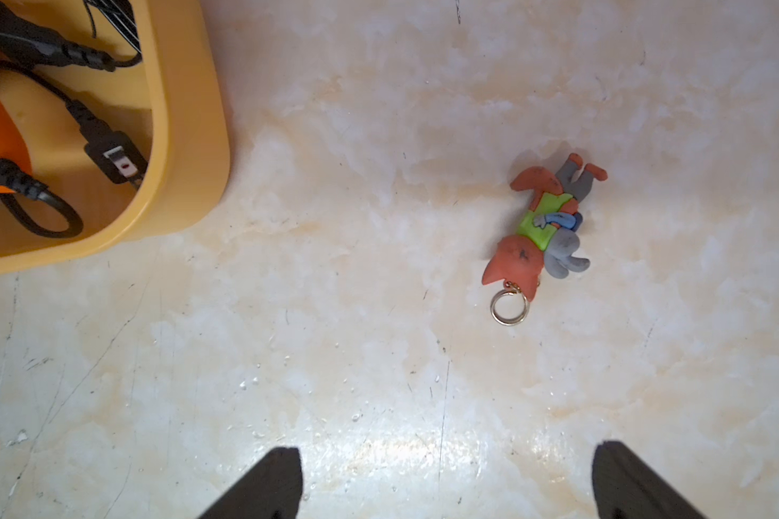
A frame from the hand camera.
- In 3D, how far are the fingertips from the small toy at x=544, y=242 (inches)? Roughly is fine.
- 5 inches
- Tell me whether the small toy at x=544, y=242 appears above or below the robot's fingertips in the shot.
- above
